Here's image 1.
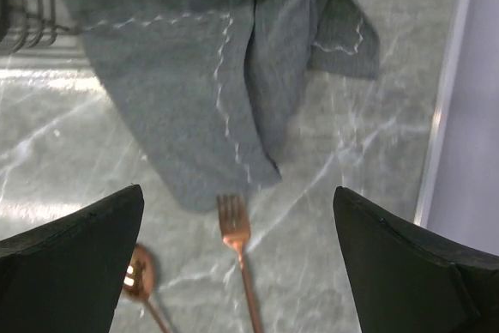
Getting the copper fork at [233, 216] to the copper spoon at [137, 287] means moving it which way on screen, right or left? left
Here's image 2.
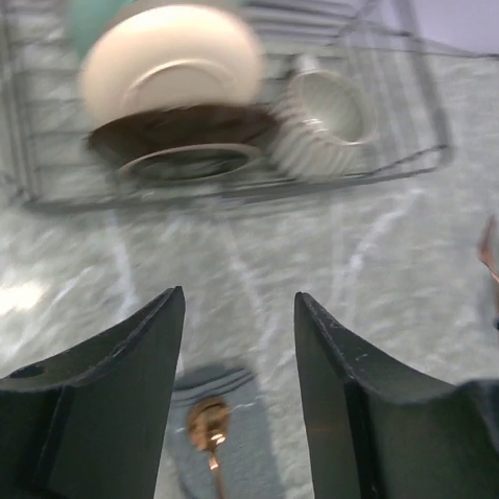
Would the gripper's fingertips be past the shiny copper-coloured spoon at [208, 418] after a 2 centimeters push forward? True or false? false
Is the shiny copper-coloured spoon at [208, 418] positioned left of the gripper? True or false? true
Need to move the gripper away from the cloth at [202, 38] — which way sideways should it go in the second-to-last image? right
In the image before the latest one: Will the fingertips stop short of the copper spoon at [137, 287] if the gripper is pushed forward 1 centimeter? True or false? true
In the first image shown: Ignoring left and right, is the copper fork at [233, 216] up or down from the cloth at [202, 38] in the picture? down
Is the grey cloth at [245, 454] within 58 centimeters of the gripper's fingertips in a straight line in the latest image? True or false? true
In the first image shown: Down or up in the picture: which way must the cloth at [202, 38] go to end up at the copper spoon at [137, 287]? down
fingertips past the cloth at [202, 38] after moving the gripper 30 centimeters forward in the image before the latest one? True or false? true
